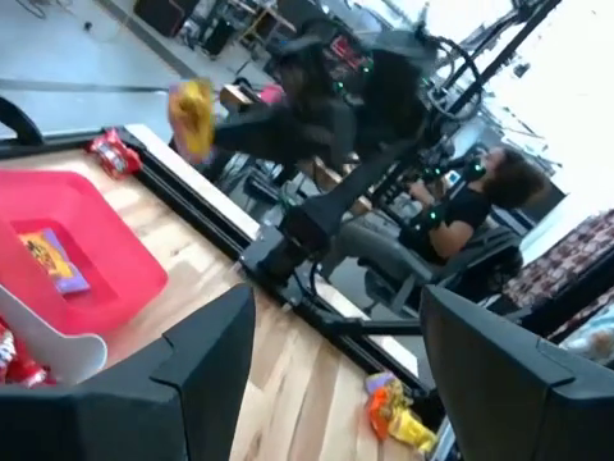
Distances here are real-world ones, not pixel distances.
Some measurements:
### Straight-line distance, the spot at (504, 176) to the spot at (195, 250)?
5.2ft

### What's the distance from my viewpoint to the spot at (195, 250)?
2.1ft

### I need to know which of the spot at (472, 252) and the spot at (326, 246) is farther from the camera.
the spot at (472, 252)

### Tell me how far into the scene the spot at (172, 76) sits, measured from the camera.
13.6ft

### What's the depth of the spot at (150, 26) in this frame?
15.6ft

